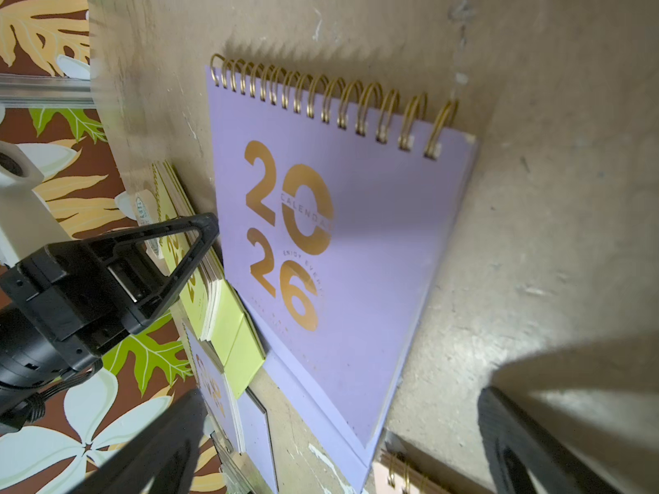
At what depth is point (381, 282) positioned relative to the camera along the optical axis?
0.11 m

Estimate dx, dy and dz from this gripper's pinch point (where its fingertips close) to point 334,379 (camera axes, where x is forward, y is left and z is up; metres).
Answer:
(0.064, 0.001, -0.020)

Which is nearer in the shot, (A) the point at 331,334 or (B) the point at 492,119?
(B) the point at 492,119

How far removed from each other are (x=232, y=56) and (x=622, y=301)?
0.19 m

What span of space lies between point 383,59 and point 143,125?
1.109 feet

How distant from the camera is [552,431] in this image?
0.275ft

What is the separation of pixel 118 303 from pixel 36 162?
536mm

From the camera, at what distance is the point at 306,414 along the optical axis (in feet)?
0.69

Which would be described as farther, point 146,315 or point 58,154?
point 58,154

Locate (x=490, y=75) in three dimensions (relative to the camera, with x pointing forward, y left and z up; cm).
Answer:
(7.0, -4.2, 4.2)

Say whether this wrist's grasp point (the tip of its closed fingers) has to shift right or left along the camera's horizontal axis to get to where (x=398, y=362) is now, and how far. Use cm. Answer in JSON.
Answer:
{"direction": "right", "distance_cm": 2.5}

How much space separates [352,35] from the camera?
96mm

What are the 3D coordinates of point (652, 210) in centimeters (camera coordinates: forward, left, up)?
(5.6, -6.8, 0.7)

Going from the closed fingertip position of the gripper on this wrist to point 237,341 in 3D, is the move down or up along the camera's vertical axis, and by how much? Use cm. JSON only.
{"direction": "down", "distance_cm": 3.4}

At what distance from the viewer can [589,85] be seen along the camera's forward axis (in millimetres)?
58

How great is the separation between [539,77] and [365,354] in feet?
0.37

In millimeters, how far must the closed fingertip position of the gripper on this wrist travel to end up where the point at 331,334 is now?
52

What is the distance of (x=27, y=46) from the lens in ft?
1.46

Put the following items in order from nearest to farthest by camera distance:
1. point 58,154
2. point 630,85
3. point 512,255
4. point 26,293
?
point 630,85, point 512,255, point 26,293, point 58,154

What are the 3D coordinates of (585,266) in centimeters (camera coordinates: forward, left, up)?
(6.7, -6.4, -0.5)

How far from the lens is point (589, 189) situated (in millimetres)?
62

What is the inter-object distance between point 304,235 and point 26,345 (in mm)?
201

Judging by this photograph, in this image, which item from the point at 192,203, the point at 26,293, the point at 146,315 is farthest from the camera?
the point at 192,203

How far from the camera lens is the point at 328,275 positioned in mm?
133

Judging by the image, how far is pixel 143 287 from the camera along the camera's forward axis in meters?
0.21

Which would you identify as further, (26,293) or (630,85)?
(26,293)
